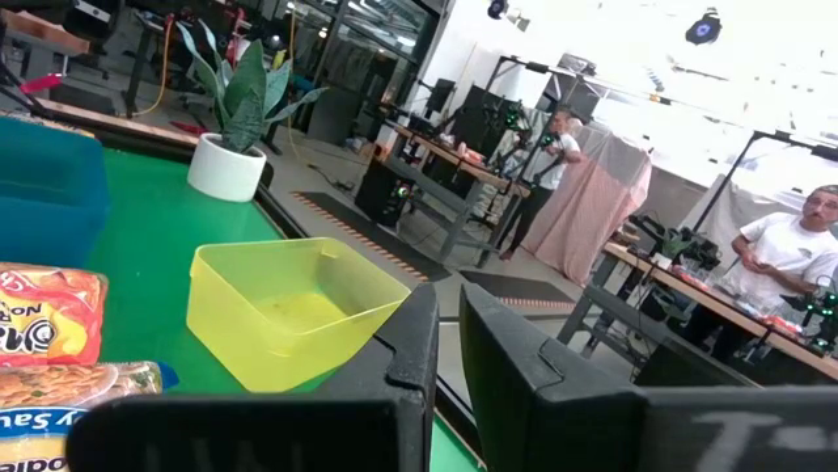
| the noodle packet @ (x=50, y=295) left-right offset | 9.5 inches left |
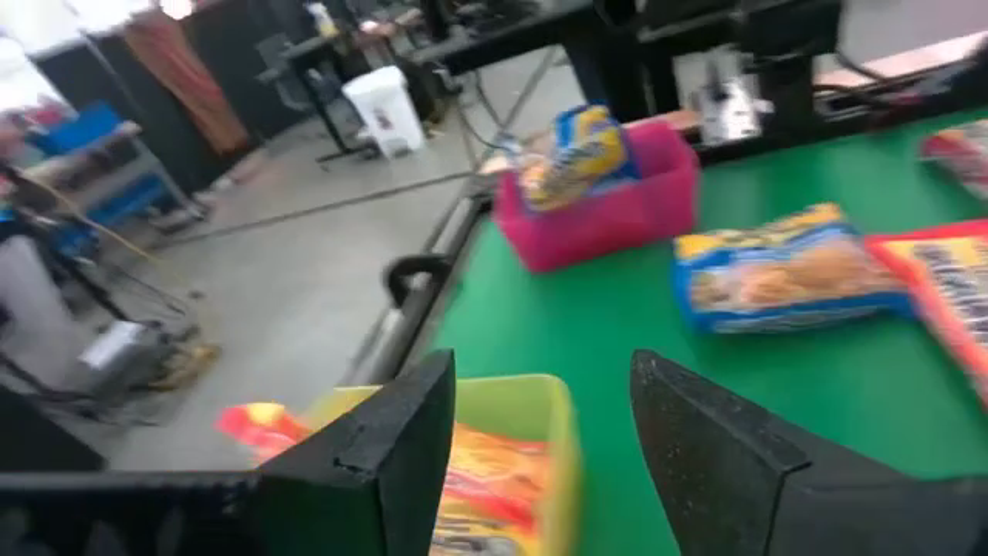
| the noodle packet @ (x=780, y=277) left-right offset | 6.9 inches right |
